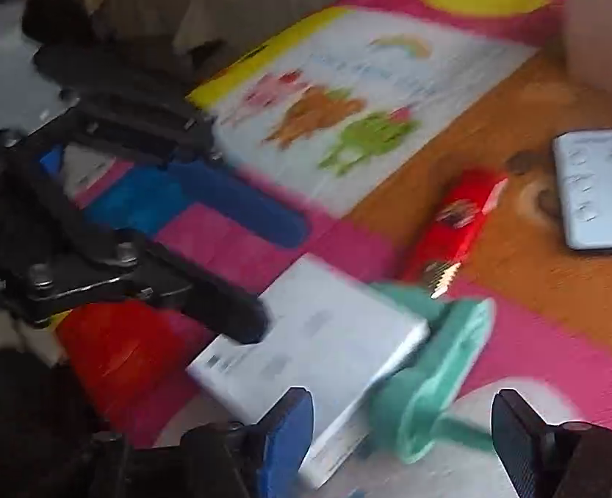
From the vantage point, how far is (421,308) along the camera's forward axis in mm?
204

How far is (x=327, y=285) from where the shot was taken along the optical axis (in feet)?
0.71

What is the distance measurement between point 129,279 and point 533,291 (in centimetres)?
15.4

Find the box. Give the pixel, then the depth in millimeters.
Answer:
(312, 347), 196 millimeters

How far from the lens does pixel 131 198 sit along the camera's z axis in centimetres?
36.3

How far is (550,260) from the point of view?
0.22 meters

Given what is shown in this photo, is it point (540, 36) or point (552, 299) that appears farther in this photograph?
point (540, 36)

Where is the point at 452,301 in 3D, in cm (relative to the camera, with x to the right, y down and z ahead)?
(5.5, 2.0, 20.1)

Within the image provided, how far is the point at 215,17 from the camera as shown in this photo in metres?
1.23

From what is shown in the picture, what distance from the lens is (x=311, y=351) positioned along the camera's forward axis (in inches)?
7.70

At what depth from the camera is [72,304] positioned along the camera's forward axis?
0.15 m

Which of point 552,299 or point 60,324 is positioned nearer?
point 552,299

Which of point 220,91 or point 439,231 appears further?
point 220,91

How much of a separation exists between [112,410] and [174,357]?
0.04m

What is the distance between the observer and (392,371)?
0.18 meters

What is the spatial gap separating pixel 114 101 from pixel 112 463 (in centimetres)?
16.8

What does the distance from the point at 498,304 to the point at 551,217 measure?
5.5cm

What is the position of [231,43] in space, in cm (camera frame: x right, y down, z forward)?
(-19.1, -48.7, 124.6)
